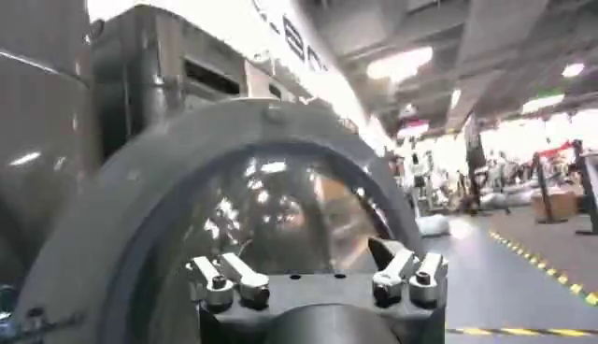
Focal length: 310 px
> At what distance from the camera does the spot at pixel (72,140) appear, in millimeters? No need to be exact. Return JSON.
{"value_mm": 362}
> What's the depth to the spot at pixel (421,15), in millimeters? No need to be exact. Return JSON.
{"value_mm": 4480}
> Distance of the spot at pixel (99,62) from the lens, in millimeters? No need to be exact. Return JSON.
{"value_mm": 476}
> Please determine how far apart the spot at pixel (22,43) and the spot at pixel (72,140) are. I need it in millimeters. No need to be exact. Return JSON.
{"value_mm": 108}
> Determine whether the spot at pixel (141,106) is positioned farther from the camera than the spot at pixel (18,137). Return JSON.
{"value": true}
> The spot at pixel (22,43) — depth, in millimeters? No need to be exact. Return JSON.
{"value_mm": 324}
